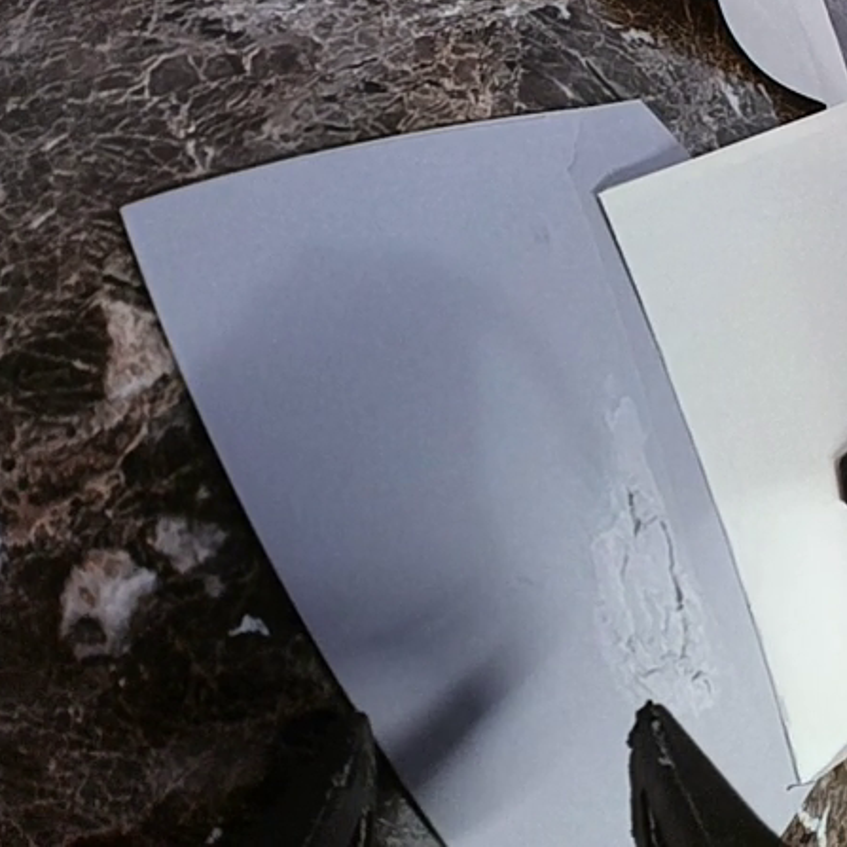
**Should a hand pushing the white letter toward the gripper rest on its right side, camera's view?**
yes

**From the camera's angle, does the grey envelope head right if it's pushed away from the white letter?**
no

